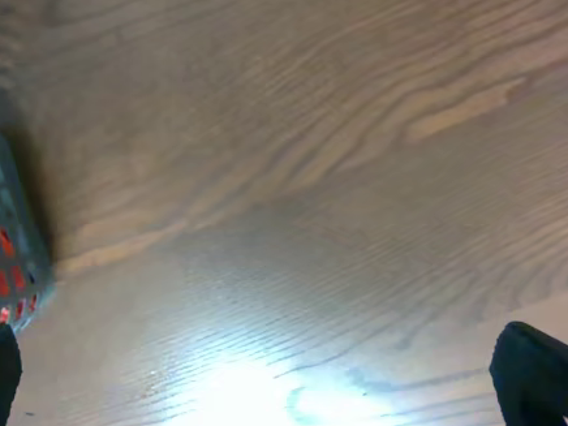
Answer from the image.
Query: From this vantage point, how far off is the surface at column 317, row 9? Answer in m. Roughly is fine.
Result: Looking through the camera, the surface at column 317, row 9 is about 0.40 m away.
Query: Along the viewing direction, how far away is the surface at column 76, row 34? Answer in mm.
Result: The range from the camera to the surface at column 76, row 34 is 414 mm.
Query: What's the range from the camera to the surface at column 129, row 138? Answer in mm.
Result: The surface at column 129, row 138 appears at a camera distance of 416 mm.
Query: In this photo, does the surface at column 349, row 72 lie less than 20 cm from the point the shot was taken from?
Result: no
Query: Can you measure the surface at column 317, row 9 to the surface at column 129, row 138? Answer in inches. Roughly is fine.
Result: A straight line from the surface at column 317, row 9 to the surface at column 129, row 138 would be 9 in long.
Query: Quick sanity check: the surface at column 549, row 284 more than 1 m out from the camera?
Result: no
